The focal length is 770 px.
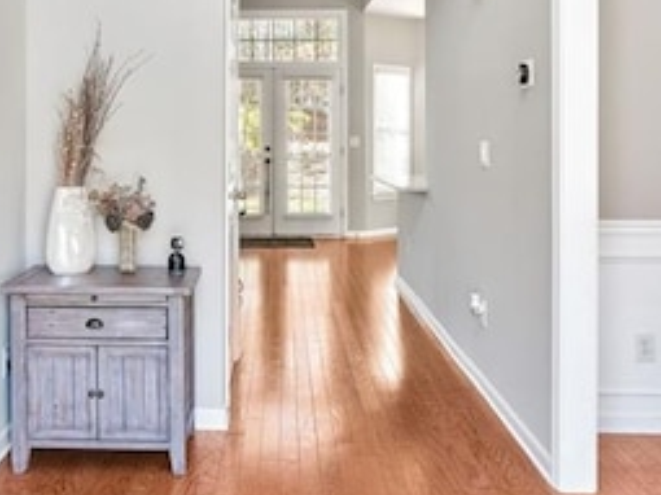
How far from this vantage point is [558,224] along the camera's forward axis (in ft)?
9.29

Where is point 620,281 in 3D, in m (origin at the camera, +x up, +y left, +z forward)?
(-0.12, -1.22, 3.50)

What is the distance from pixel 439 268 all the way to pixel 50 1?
2814 millimetres

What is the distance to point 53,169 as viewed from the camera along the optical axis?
10.3 feet

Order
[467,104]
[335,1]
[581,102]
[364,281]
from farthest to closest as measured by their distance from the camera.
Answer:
[335,1] → [364,281] → [467,104] → [581,102]

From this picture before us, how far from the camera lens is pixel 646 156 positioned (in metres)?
3.45

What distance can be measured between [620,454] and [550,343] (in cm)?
69

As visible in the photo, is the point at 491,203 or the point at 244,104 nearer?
the point at 491,203

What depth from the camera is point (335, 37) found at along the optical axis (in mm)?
9374

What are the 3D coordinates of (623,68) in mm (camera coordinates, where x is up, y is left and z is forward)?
(780, -1237, 3389)

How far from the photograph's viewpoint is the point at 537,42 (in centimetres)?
299

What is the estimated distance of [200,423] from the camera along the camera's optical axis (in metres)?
3.37

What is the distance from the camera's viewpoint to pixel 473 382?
4101mm

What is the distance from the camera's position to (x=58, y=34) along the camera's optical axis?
10.1ft

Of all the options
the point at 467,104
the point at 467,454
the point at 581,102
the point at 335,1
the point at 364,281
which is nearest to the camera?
the point at 581,102

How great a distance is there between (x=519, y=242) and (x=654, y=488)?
100 centimetres

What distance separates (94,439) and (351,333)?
2437 mm

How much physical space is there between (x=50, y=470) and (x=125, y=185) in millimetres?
1153

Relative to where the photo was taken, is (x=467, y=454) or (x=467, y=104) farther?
(x=467, y=104)

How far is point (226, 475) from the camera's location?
2967 millimetres

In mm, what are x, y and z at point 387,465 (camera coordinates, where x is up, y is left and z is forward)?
(-820, -202, 3122)

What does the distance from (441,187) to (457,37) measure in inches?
36.1

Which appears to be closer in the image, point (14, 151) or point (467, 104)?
point (14, 151)
